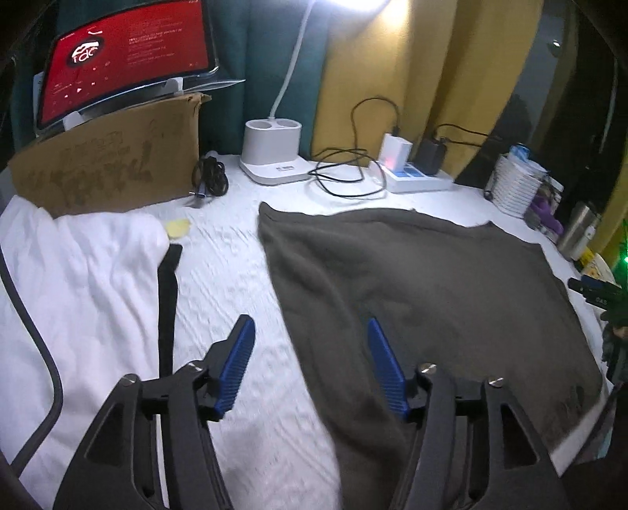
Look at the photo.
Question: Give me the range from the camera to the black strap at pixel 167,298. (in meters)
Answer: About 0.168 meters

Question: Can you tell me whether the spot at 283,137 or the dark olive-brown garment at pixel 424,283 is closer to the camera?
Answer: The dark olive-brown garment at pixel 424,283

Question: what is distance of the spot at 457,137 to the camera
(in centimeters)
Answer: About 38.1 centimeters

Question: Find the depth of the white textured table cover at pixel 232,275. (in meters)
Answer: About 0.207 meters

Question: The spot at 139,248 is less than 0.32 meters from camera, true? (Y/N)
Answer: Y

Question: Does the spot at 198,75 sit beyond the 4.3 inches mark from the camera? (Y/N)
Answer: Y

